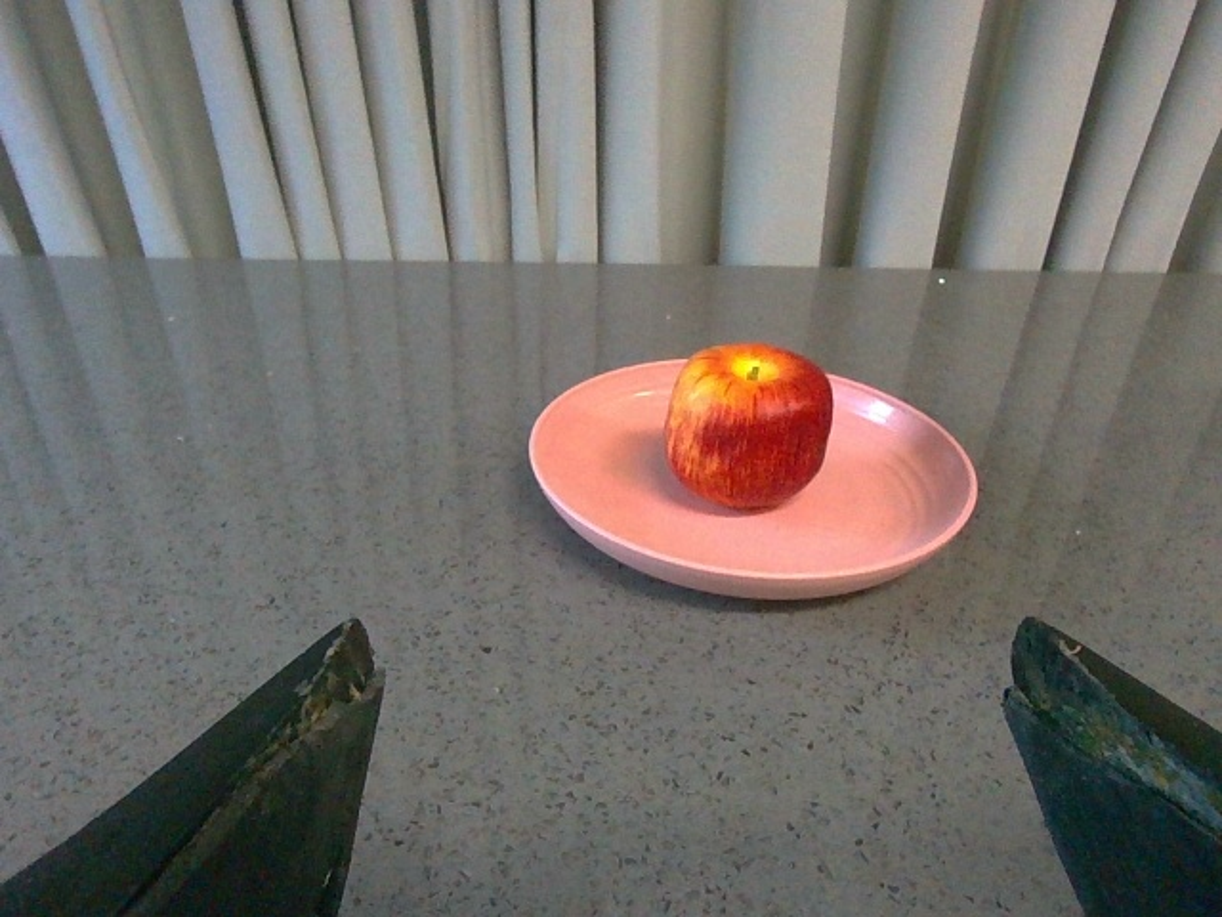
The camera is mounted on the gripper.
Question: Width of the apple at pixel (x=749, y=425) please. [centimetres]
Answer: I'd estimate 6.6 centimetres.

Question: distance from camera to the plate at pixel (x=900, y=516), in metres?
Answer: The plate at pixel (x=900, y=516) sits about 0.330 metres away.

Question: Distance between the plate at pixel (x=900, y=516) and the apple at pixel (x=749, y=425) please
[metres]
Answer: It's about 0.087 metres.

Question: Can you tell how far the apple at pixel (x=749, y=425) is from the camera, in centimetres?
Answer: Looks like 29.9 centimetres.

